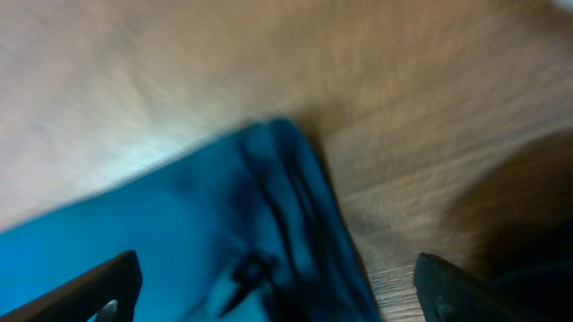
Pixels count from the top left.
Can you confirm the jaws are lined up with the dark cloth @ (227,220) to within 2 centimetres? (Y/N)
N.

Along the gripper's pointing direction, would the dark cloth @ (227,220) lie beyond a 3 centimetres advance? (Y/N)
Y.

